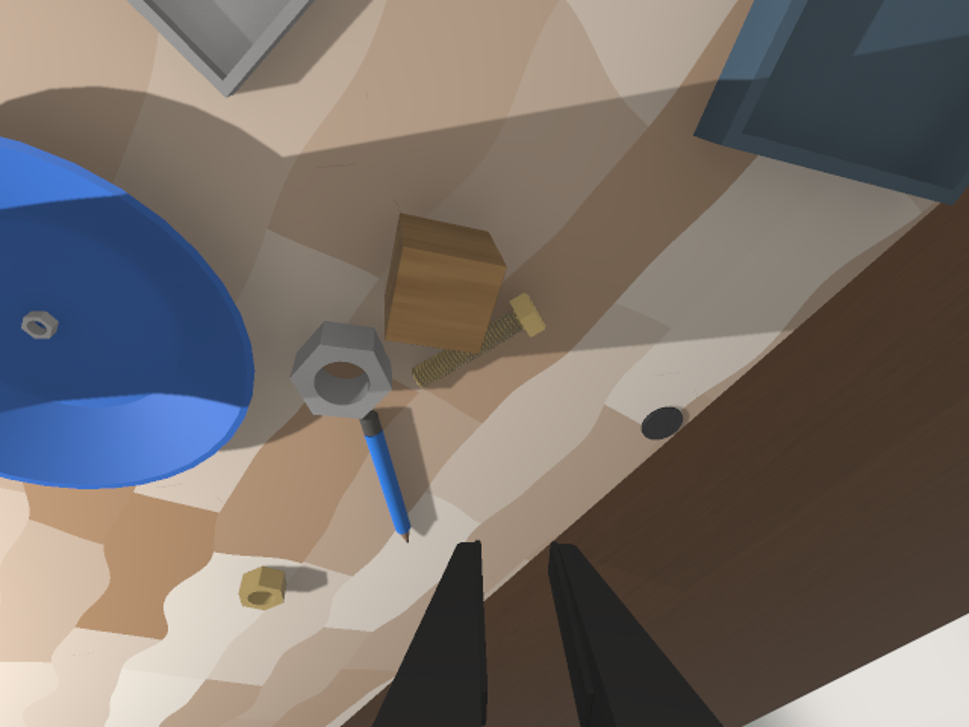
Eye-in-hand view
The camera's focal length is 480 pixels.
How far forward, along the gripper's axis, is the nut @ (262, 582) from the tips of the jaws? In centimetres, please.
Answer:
Approx. 16.1 centimetres
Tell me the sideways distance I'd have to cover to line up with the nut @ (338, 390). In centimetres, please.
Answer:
Left by 6.9 centimetres
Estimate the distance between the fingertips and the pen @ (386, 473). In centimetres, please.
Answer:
Approx. 18.5 centimetres
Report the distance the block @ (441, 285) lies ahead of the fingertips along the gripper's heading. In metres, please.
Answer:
Approx. 0.102 metres
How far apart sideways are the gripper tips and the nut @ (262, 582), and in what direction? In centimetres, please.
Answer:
Left by 13.6 centimetres
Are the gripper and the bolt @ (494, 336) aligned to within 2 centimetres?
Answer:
Yes
